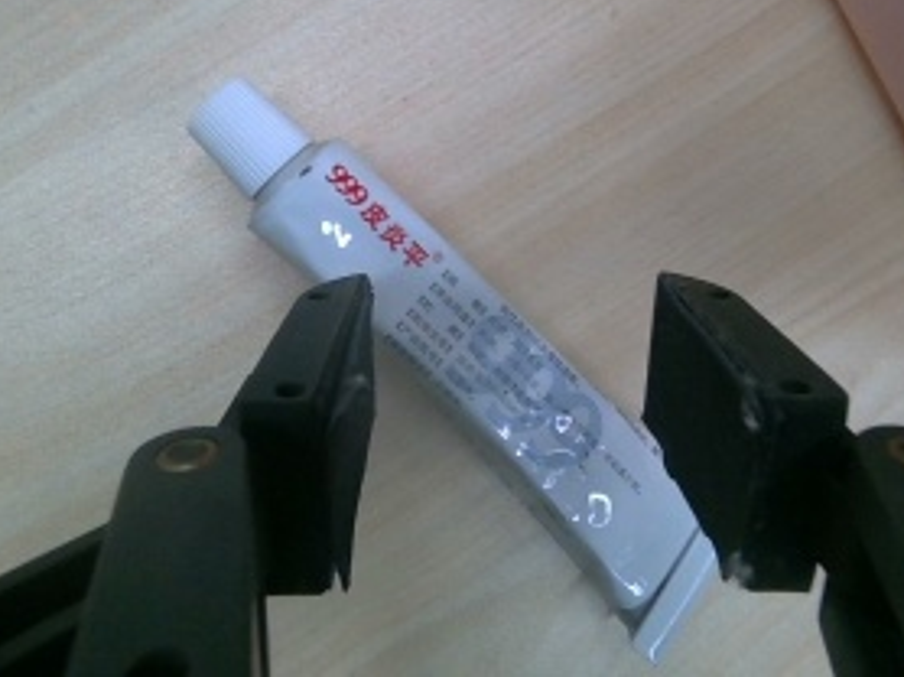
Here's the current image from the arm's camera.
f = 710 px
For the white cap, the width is 0.016 m.
